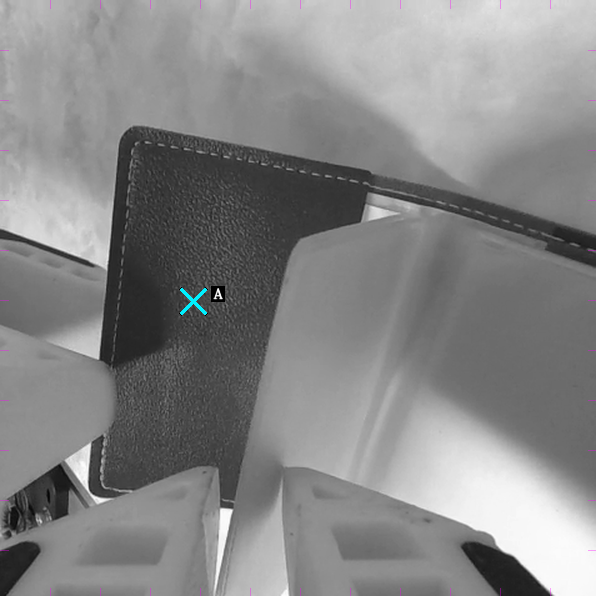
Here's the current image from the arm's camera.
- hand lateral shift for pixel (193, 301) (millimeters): 14 to the left
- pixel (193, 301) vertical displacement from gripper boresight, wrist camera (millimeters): 21 up
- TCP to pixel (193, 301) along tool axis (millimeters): 40
